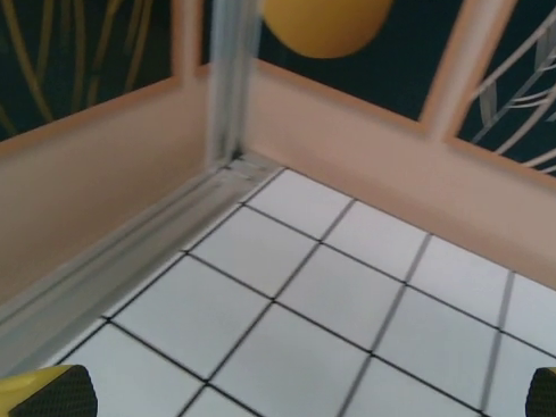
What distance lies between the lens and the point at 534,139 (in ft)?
1.424

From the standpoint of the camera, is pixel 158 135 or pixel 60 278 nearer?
pixel 60 278

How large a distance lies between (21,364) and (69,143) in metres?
0.187

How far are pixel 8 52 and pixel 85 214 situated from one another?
0.560 ft

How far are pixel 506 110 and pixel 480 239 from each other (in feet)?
0.501

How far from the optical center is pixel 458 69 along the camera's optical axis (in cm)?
44.2

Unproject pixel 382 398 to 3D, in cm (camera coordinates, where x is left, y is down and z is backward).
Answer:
(-8.4, 15.2, -34.9)

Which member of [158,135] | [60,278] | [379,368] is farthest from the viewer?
[158,135]

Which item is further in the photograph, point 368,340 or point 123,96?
point 123,96

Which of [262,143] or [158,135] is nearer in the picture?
[158,135]

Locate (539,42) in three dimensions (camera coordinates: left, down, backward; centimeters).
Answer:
(-23.6, -15.0, -39.5)

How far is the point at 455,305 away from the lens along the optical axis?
0.439 meters

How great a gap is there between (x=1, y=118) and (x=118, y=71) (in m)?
0.116

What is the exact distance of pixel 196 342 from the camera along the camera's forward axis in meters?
0.369

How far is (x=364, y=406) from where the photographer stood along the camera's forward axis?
342mm

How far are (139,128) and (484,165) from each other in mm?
368

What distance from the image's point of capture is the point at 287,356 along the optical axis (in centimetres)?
36.9

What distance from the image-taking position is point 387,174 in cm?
53.6

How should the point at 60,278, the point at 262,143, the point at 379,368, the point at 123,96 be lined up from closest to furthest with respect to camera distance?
the point at 379,368
the point at 60,278
the point at 123,96
the point at 262,143

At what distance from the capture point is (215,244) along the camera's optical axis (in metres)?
0.460

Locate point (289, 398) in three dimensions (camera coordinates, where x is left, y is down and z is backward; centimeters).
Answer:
(-0.9, 14.6, -34.0)

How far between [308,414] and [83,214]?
0.289 meters

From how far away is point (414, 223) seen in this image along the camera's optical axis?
54.1 cm
